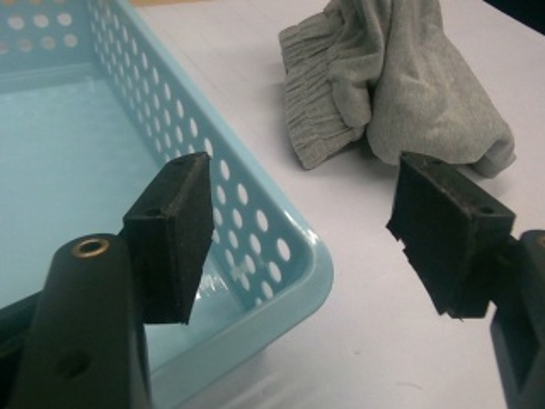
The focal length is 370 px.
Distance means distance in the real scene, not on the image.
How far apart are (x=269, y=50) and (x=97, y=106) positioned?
18.0cm

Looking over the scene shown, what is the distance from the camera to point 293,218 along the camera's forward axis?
129 millimetres

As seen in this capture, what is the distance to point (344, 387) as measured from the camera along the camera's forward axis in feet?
0.572

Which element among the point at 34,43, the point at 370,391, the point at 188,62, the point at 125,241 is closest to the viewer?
the point at 125,241

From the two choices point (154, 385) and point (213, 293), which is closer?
point (154, 385)

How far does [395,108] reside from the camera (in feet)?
0.741

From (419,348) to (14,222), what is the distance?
0.749 ft

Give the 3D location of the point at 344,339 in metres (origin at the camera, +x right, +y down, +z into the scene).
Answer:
(0.038, 0.070, 0.189)

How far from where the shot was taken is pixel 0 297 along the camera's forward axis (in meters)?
0.177

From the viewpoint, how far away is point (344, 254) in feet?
0.734

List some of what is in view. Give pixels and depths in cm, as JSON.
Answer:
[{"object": "cloth", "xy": [409, 84], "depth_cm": 22.2}]

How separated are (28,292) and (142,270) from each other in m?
0.139

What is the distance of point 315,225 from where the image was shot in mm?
234

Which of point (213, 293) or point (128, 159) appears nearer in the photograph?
point (213, 293)

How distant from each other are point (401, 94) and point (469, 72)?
6.7 centimetres

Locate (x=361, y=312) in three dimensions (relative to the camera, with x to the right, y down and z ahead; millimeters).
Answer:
(49, 59, 201)

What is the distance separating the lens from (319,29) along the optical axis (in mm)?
287

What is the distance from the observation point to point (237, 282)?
0.184 metres
